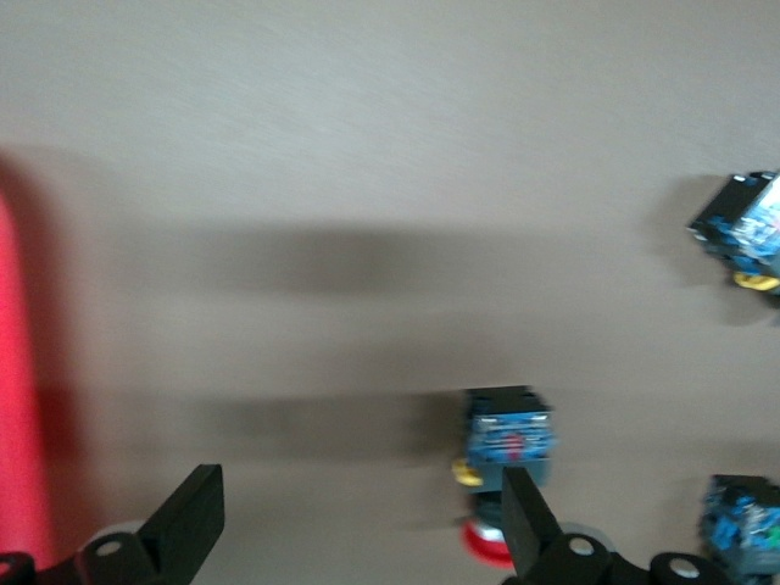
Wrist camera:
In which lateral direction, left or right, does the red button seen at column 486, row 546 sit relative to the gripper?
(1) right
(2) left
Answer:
1
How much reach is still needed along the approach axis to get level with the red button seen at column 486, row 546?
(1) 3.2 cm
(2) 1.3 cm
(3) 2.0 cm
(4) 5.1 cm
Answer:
4
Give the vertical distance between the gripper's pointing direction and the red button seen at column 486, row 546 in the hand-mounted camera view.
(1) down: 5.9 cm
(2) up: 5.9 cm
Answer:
1
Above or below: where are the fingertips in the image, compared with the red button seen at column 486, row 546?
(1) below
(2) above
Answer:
2
